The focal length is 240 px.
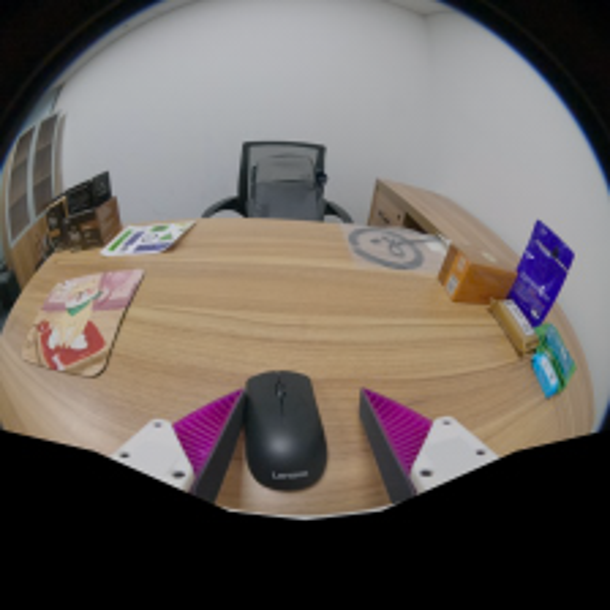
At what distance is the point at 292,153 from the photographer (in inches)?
39.66

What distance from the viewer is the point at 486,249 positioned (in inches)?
22.55

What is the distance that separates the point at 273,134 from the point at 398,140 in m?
0.831

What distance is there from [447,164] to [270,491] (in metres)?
1.629

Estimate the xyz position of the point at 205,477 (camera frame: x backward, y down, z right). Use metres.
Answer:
(-0.068, 0.069, -0.040)

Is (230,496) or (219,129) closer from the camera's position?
(230,496)

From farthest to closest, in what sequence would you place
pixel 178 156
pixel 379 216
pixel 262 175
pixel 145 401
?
pixel 178 156 → pixel 379 216 → pixel 262 175 → pixel 145 401

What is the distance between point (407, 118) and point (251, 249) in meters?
1.564

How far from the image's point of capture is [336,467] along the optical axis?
0.512ft

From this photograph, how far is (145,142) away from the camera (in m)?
1.092

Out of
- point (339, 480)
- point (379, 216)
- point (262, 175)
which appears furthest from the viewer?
point (379, 216)

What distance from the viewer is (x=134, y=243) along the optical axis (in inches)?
15.23

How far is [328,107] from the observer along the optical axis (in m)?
1.100

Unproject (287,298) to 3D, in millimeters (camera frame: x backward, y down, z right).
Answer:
(-303, -7, -23)

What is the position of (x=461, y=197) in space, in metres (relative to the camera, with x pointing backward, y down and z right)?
(-1.010, -0.592, 0.868)

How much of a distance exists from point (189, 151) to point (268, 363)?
5.450ft

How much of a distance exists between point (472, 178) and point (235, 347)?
1.350m

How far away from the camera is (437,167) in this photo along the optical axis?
1.191 meters

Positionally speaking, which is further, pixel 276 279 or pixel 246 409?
pixel 276 279

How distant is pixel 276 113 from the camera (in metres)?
1.118

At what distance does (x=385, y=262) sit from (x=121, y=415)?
17.20 inches

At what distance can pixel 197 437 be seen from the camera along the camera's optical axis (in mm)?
95
